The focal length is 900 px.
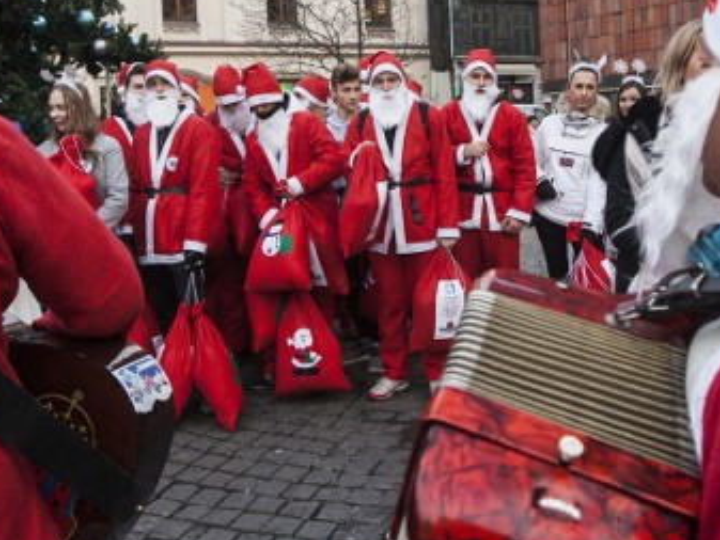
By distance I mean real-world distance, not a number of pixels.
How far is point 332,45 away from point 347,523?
24.8 meters

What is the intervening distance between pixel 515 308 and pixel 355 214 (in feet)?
15.9

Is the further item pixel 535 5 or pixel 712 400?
pixel 535 5

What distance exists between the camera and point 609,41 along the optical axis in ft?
65.7

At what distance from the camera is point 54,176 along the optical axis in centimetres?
175

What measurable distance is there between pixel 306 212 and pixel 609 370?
519 cm

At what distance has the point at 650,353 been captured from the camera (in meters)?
1.22

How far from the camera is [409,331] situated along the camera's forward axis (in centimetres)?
636

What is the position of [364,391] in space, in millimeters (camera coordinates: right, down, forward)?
(41, 814, 6241)

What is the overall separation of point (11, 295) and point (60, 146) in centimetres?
441

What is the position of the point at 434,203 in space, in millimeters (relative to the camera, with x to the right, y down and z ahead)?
(519, -462, 6100)

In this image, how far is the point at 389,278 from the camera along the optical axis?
6.23 metres

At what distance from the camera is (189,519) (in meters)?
4.32

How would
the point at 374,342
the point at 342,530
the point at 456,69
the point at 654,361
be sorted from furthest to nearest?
the point at 456,69 → the point at 374,342 → the point at 342,530 → the point at 654,361

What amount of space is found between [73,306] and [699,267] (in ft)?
3.90

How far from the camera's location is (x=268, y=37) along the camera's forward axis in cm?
3198

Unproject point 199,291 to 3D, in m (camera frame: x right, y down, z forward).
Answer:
(-1.03, 0.12, 5.95)

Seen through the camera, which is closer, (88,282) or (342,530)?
(88,282)

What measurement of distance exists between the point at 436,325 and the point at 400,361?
0.48 m

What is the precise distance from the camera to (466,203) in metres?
6.40

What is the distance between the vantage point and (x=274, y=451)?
5159 millimetres

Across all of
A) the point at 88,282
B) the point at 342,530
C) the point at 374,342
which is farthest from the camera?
the point at 374,342

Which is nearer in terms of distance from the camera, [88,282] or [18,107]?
[88,282]
